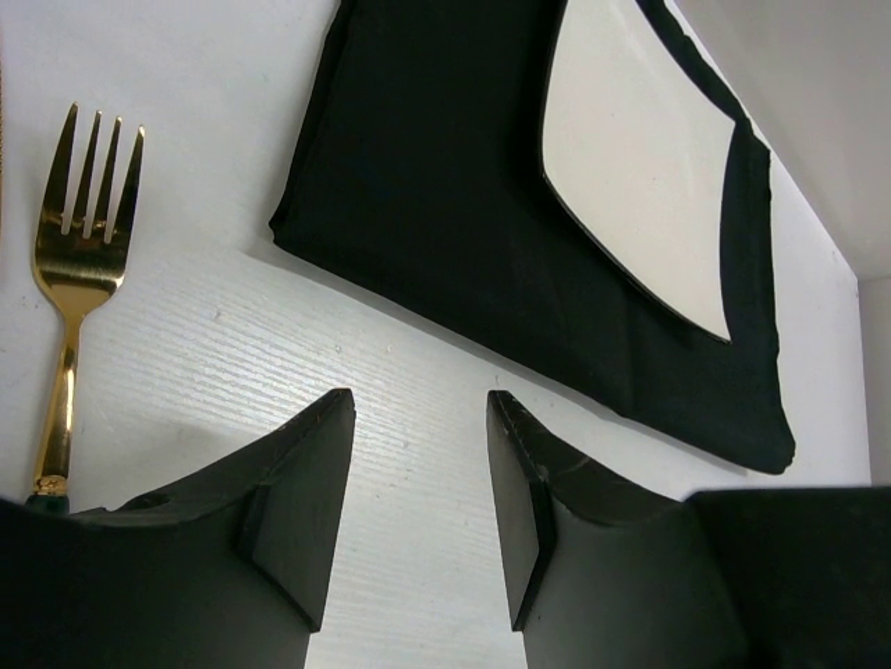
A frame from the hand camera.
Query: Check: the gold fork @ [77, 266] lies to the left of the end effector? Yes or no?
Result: Yes.
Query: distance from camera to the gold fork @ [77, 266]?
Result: 0.161 m.
